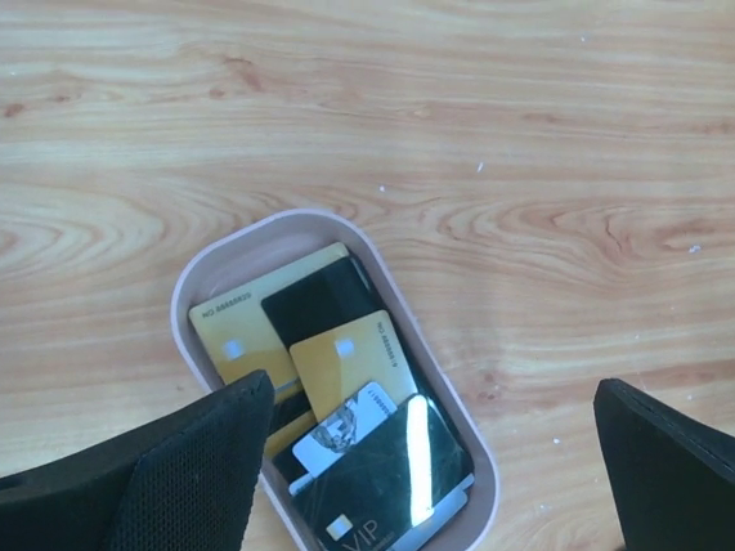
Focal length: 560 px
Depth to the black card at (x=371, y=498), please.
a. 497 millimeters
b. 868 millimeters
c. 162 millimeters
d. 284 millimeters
d
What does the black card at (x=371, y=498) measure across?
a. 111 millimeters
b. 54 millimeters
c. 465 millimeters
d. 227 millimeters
b
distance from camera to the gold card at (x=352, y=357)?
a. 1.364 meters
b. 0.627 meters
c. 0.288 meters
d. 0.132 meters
c
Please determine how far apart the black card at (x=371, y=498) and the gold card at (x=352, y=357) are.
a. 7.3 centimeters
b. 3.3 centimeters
a
